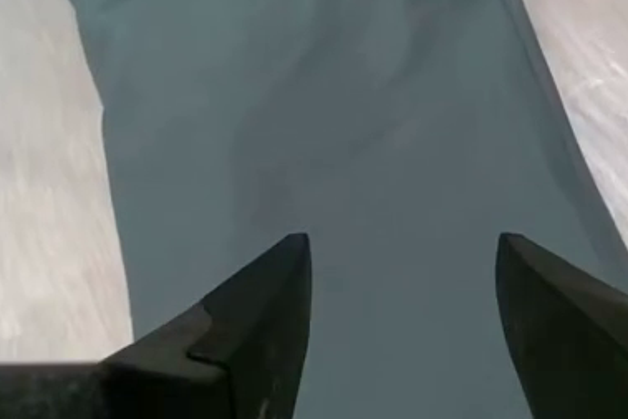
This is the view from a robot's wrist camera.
Robot, is the teal garment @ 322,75 under 9 cm from your finger tips? (Y/N)

N

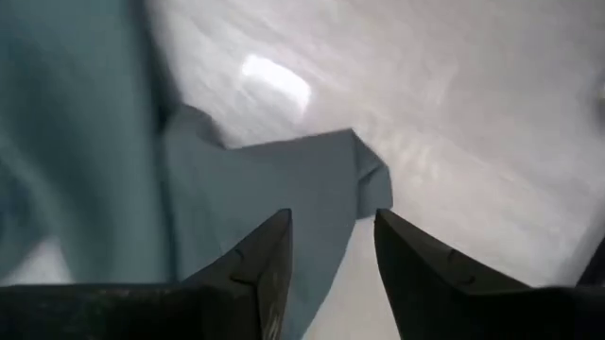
Robot, is the dark teal-green cloth garment @ 125,182 under 8 cm from your finger tips? (Y/N)

N

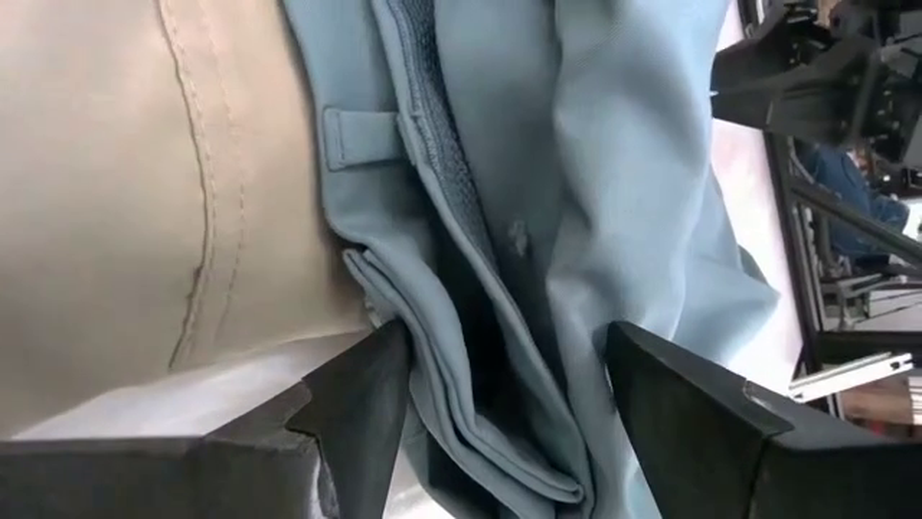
Robot, is the teal garment @ 587,120 under 10 cm from your finger tips? (Y/N)

Y

